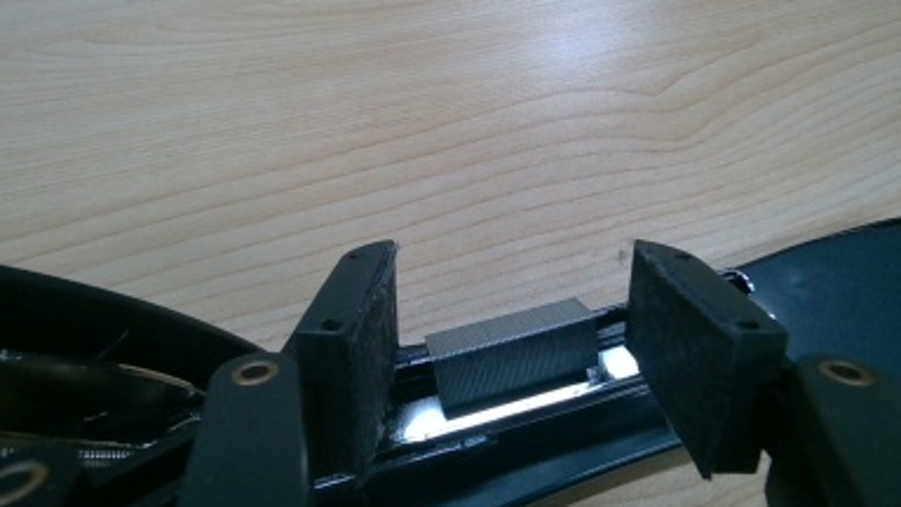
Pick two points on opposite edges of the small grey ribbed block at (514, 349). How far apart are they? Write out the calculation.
True size ≈ 1.8 cm
Opposite edges: (505, 315), (527, 394)
Size in the image = √((527 - 505)² + (394 - 315)²) = 82 px
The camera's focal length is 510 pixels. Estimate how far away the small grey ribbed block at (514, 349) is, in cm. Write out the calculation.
Depth = focal length × true size / size in the image = 510 × 1.8 / 82 = 11.2 cm
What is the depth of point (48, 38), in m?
0.22
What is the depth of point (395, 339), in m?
0.10
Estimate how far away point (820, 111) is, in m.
0.20
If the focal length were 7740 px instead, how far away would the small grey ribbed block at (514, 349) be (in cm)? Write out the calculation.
Depth = focal length × true size / size in the image = 7740 × 1.8 / 82 = 169.9 cm
